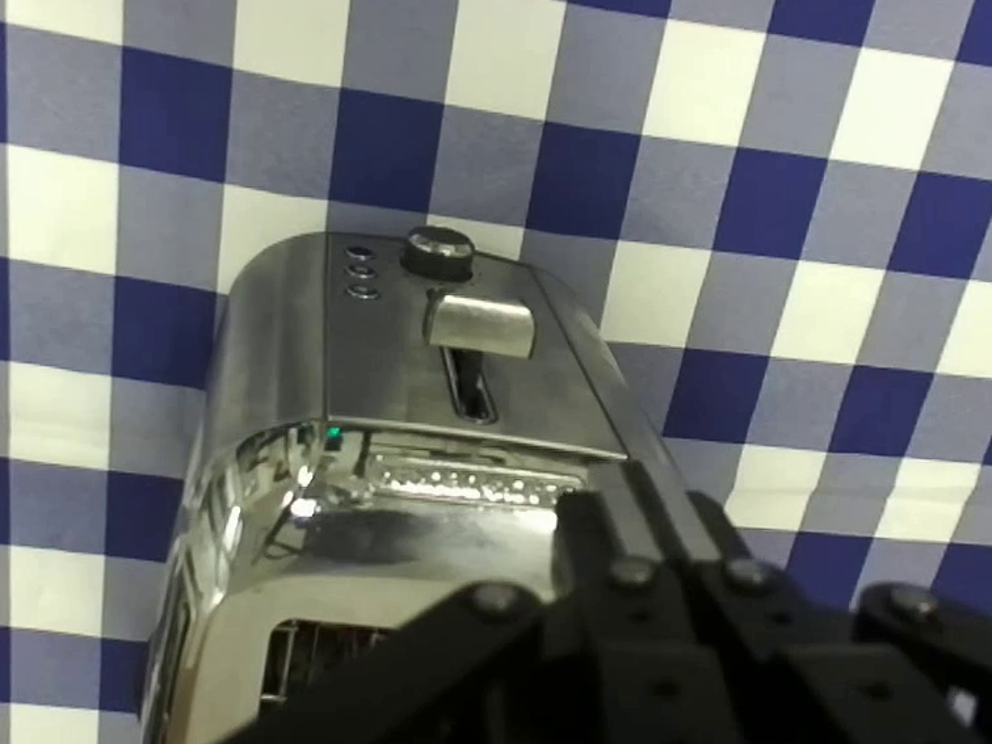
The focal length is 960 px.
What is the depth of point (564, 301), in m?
0.356
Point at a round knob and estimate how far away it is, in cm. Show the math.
Pixel: (438, 255)
Edge pixels: (405, 248), (472, 259)
Size in pixels = sqrt((472 - 405)**2 + (259 - 248)**2) = 68 px
True size ~ 2.4 cm
Distance = focal length * true size / size in pixels = 960 * 2.4 / 68 = 33.9 cm
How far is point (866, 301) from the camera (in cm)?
42.3
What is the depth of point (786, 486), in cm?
45.7
